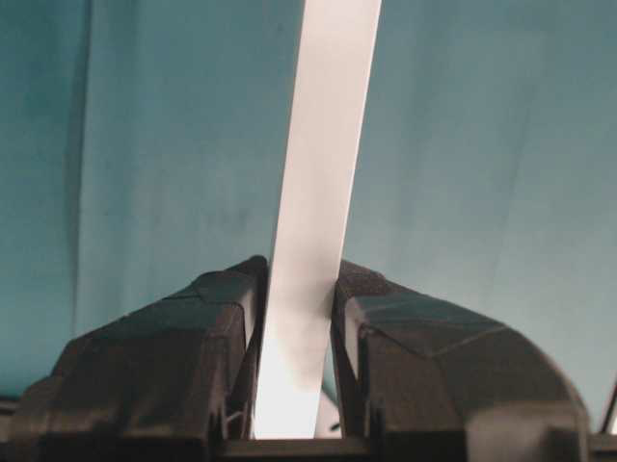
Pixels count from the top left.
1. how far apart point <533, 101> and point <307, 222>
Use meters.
0.387
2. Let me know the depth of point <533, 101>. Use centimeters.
46.2
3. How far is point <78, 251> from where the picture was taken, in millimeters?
466
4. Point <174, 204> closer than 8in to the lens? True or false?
False.
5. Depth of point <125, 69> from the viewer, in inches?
16.9
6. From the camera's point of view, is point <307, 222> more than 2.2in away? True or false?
True.
